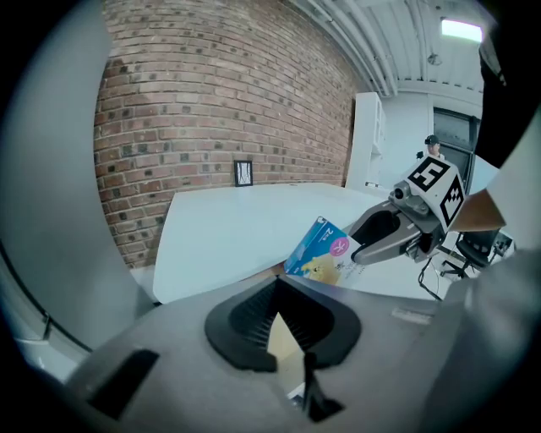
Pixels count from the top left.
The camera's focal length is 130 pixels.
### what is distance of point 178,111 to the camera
41.4 cm

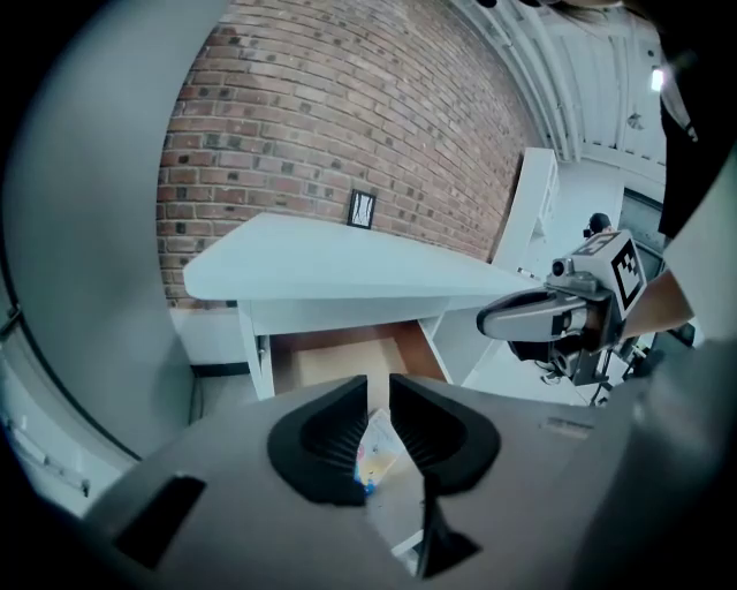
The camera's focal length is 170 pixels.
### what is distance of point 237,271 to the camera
10.1 cm

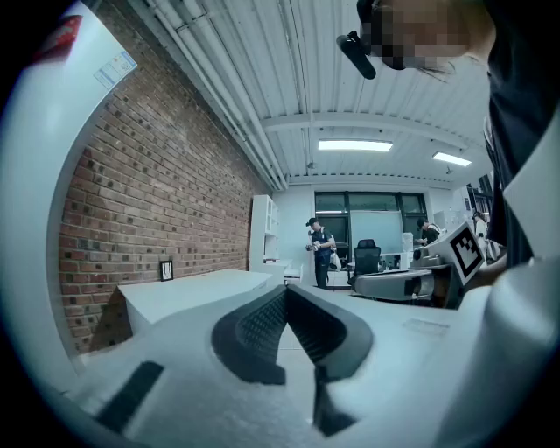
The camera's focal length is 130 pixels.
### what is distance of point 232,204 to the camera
176.1 cm

